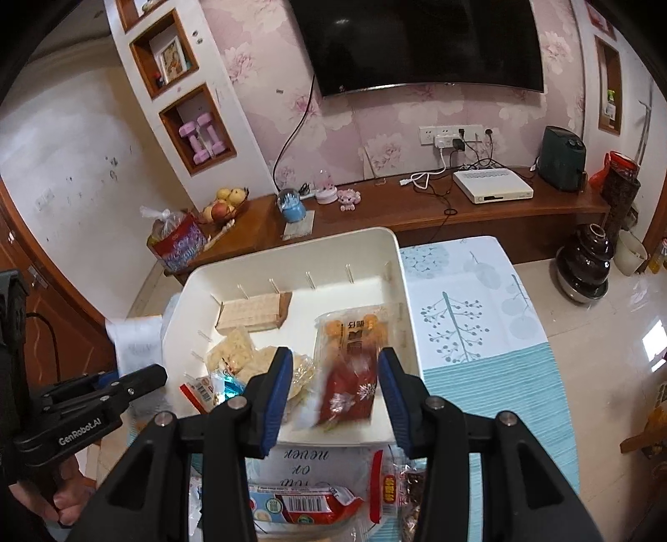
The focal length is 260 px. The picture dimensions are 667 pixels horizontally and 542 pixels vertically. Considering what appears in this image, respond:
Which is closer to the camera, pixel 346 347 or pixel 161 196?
pixel 346 347

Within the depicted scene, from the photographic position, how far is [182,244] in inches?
33.53

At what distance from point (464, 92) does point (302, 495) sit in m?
1.362

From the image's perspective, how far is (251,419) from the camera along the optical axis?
0.233ft

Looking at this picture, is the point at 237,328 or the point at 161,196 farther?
the point at 161,196

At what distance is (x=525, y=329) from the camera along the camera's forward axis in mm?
254

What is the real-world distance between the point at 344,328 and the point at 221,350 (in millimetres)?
175

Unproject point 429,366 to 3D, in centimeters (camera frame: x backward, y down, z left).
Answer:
(-26.9, 9.1, -11.0)

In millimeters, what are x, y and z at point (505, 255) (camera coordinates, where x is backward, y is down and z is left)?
(-333, -49, -268)

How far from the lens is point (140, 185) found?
1.692 metres

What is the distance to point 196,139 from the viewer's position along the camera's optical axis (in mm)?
941

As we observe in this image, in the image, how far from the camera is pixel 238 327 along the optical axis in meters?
0.349

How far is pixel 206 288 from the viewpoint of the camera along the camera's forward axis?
1.262 ft

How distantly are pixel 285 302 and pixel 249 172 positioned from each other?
0.928 meters

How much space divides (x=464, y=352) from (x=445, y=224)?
74.9 cm

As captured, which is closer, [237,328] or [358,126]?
[237,328]

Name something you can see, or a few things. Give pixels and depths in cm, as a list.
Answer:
- blurred red packet (350, 387): 22.3 cm
- teal-striped tablecloth (479, 333): 27.4 cm
- orange-printed pack (354, 333): 27.7 cm
- white bin (292, 249): 33.8 cm

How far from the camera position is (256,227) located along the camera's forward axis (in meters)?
0.929
